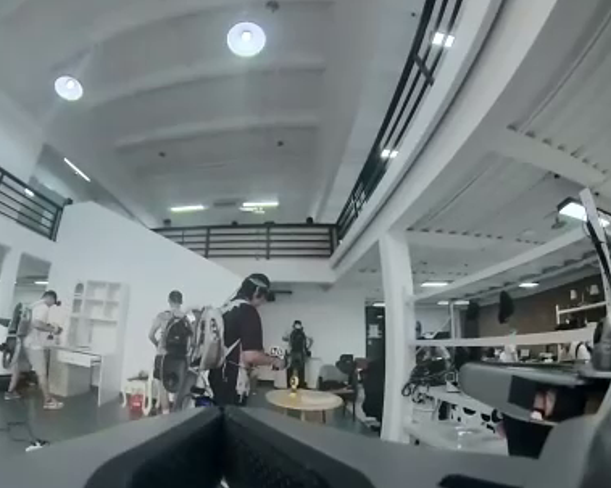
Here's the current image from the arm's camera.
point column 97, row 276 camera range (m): 3.366
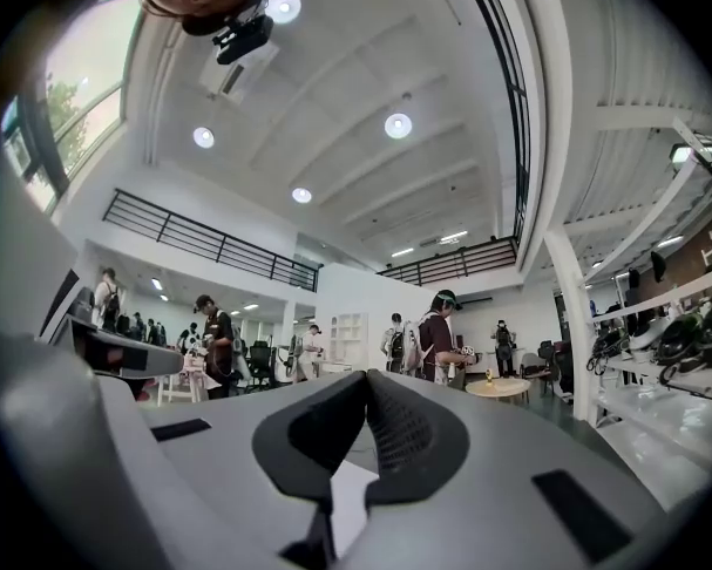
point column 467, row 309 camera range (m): 5.425
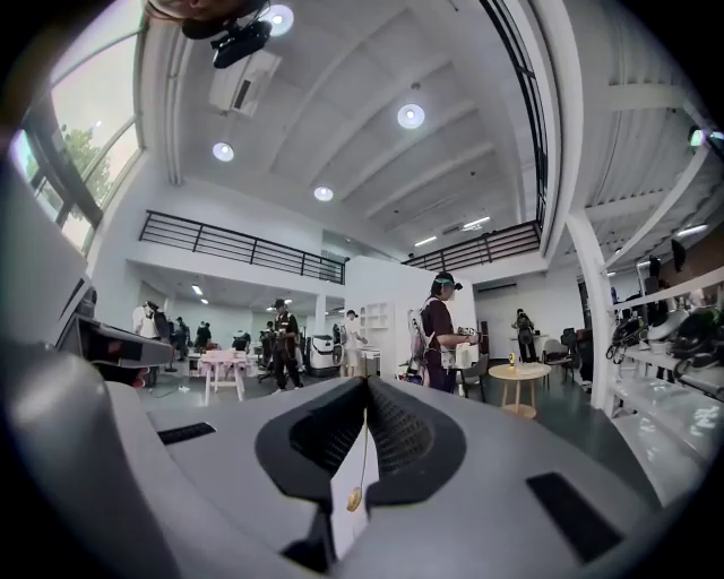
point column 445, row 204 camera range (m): 6.860
